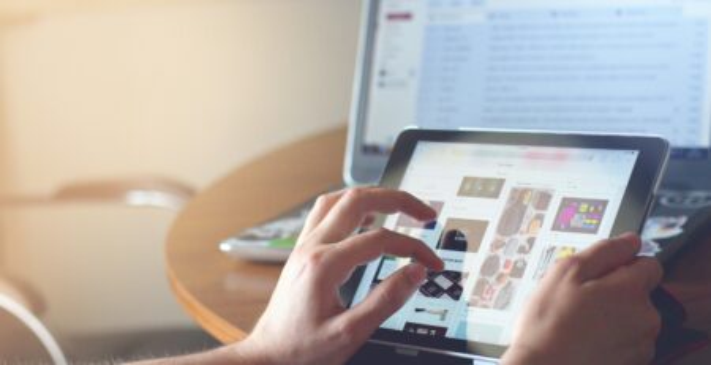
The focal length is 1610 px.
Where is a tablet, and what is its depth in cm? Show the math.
Pixel: (503, 225)
Opposite edges: (351, 304), (661, 139)
Size in pixels = √((661 - 351)² + (304 - 139)²) = 351 px
True size ≈ 22.0 cm
Depth = focal length × true size / size in pixels = 1610 × 22.0 / 351 = 100.9 cm
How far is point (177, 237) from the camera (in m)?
1.28
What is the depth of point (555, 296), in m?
0.91
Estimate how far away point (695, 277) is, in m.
1.09
